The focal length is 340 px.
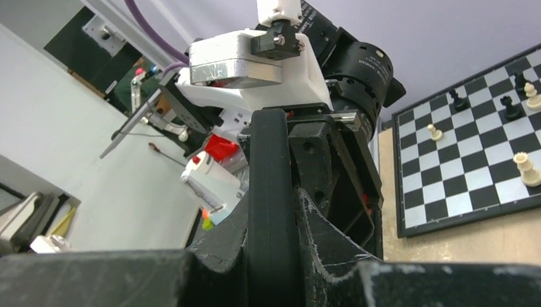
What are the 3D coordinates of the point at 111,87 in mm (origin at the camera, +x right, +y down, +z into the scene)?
(-551, -229, 1172)

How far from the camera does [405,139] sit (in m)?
0.674

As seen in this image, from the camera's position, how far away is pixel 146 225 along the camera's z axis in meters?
2.720

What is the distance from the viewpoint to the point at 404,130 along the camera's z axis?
2.271ft

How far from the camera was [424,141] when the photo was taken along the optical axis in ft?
2.075

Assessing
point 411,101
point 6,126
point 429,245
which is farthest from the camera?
point 6,126

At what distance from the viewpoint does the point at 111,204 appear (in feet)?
8.536

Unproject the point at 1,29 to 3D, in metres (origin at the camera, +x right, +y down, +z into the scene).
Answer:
(-2.078, -0.959, 2.625)

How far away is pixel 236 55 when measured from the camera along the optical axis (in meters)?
0.171

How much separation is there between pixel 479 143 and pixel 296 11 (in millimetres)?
501

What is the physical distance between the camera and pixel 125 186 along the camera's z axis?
2735 mm

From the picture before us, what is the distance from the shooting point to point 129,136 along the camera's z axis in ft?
9.732

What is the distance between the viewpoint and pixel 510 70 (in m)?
0.584

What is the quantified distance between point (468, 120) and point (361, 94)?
0.445 meters

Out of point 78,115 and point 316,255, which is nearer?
point 316,255

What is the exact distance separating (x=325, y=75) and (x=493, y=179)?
1.243ft

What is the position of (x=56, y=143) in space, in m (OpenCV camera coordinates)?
(-1.581, -0.072, 2.516)

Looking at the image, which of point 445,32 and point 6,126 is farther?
point 6,126

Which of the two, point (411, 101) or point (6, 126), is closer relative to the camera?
point (411, 101)

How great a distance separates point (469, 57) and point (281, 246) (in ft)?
2.384

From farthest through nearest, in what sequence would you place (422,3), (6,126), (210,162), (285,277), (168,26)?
(6,126) > (210,162) > (168,26) > (422,3) > (285,277)

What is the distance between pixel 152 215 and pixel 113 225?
0.325 meters

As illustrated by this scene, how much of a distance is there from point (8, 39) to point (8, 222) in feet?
4.700
